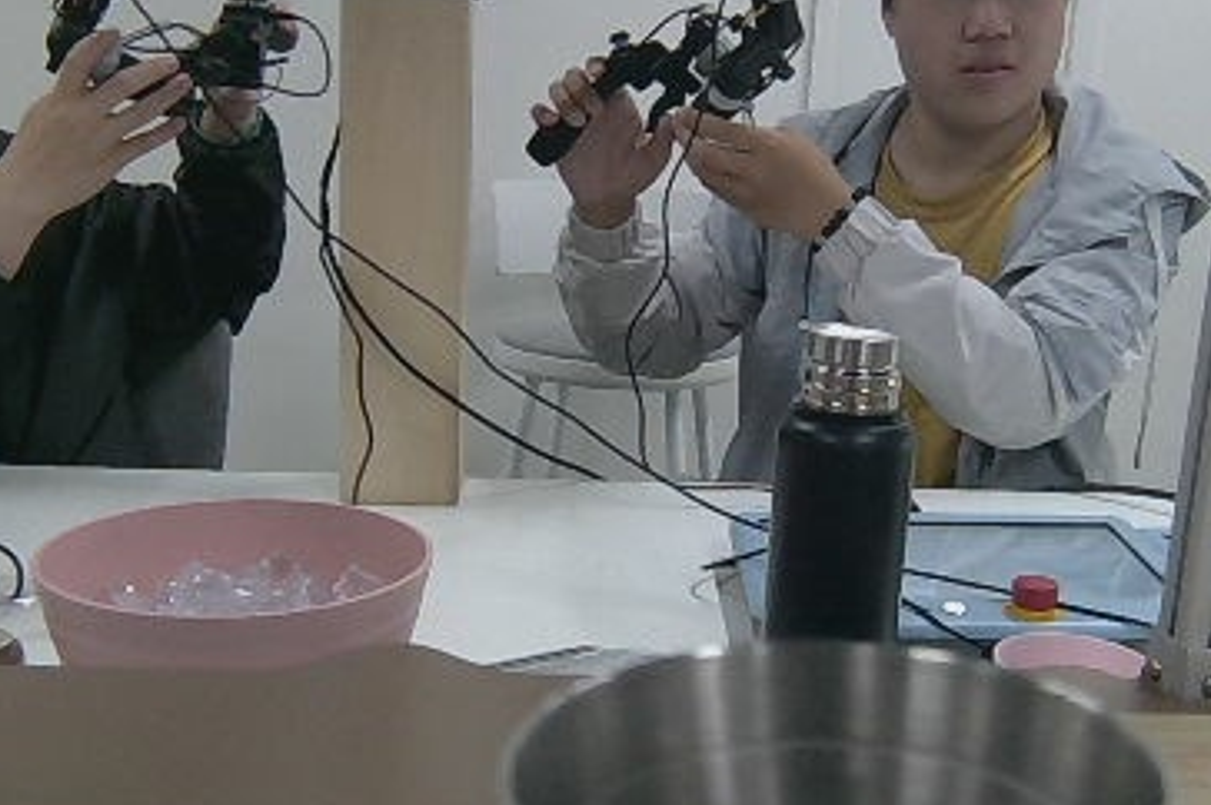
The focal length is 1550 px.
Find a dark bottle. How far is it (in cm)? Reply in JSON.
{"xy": [840, 490], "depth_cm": 76.4}
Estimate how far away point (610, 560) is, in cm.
112.0
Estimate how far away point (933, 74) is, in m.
1.413
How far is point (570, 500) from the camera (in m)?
1.270
